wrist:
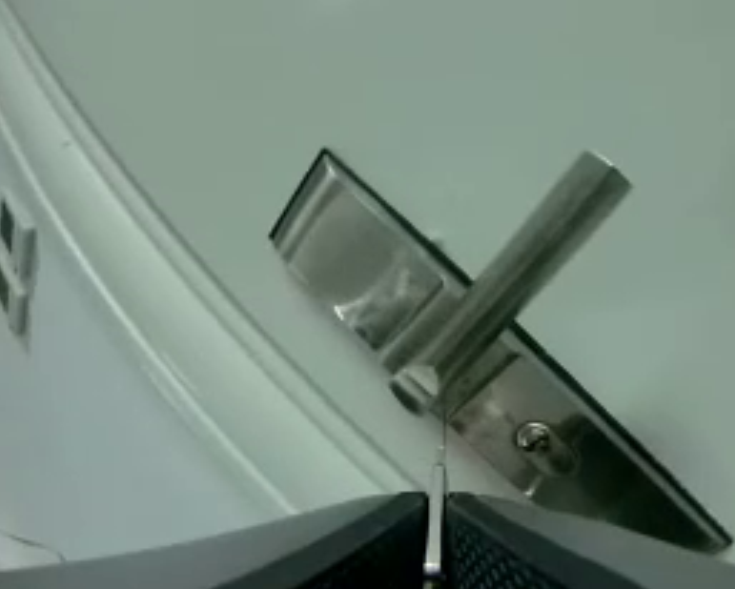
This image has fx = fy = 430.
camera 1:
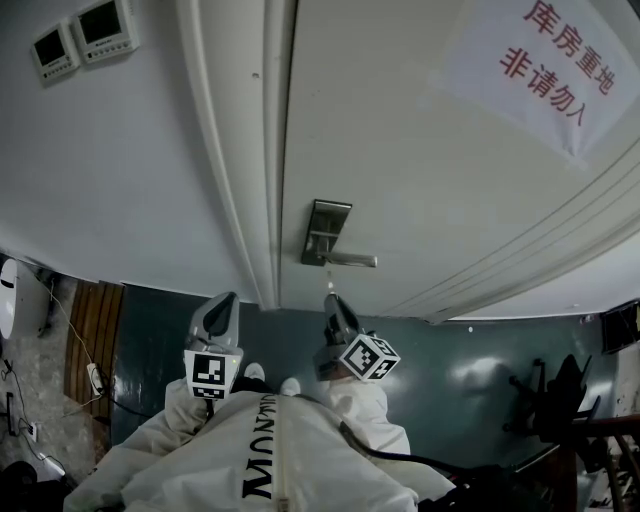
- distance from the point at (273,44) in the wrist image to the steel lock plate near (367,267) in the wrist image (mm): 142
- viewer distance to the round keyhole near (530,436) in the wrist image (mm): 203
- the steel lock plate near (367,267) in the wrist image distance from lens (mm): 229
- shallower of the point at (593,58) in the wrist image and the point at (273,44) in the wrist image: point at (593,58) in the wrist image
